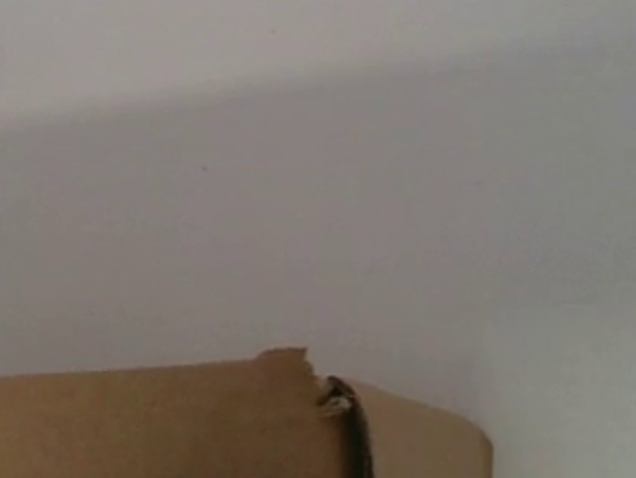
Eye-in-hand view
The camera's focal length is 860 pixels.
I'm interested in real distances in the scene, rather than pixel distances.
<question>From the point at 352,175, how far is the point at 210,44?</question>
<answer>Roughly 5.6 centimeters.</answer>
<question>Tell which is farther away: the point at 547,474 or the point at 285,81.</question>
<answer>The point at 285,81.</answer>
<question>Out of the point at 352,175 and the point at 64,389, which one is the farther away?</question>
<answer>The point at 352,175.</answer>
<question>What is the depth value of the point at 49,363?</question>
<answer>Roughly 22.8 centimeters.</answer>
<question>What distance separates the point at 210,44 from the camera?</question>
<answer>Roughly 23.1 centimeters.</answer>
